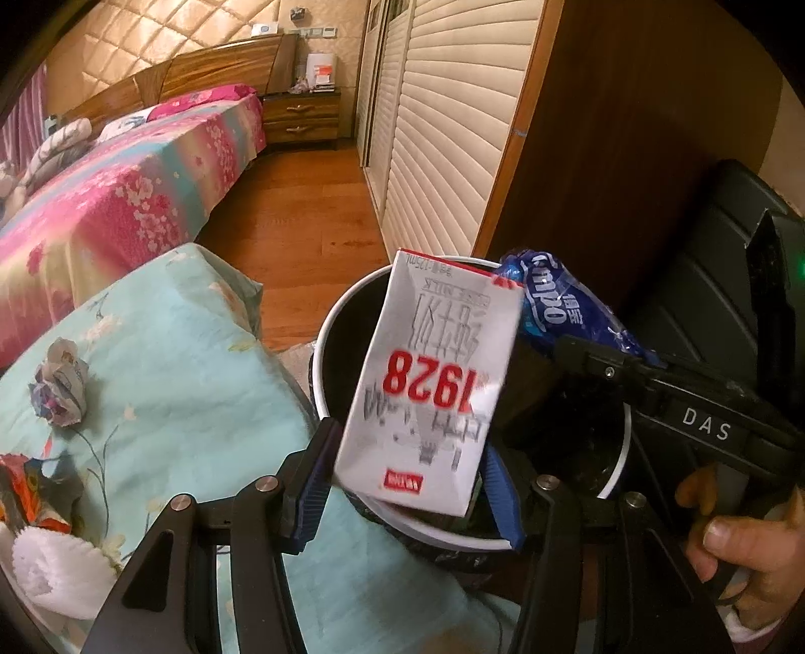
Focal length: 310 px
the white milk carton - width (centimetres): 4.5
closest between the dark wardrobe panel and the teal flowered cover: teal flowered cover
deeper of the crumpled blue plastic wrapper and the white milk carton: crumpled blue plastic wrapper
